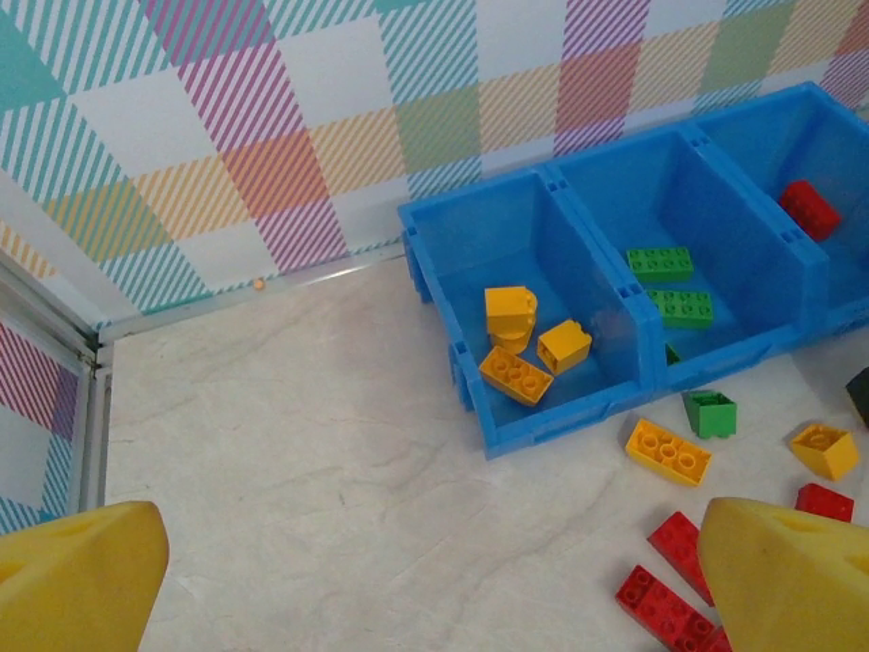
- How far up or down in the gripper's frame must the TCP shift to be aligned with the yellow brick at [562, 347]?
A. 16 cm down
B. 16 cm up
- A.
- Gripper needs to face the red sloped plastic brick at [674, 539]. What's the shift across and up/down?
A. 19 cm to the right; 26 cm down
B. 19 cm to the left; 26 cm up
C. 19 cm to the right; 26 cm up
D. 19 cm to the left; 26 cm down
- A.
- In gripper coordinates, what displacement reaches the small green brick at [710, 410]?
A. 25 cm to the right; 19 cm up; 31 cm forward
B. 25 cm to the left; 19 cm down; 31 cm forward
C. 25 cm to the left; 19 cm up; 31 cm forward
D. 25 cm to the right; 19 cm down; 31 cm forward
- D.
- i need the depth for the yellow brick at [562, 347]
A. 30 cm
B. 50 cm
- B.
